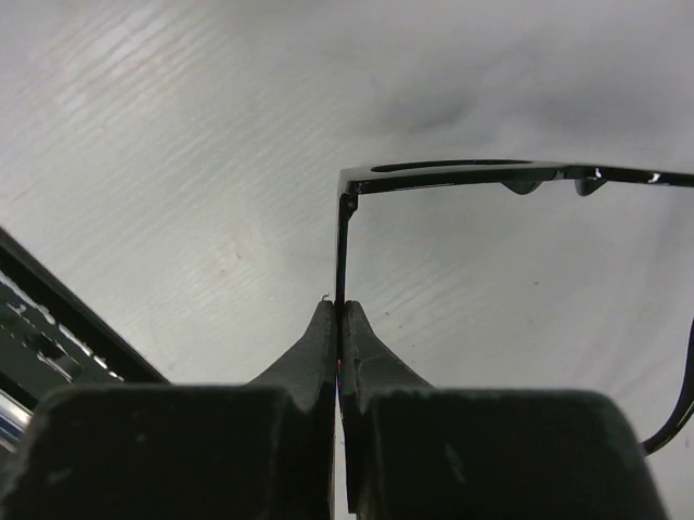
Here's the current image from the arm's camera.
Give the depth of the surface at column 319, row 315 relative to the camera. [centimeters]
That's 12.6 centimeters.
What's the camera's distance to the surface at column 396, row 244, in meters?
0.184 meters, roughly.
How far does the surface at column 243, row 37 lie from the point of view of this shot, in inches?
Its depth is about 5.9 inches.
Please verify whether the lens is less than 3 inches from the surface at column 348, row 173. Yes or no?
No.
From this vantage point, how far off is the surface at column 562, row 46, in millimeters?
About 158 millimeters.
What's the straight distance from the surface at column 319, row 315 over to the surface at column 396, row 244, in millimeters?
About 69 millimeters, straight-line.
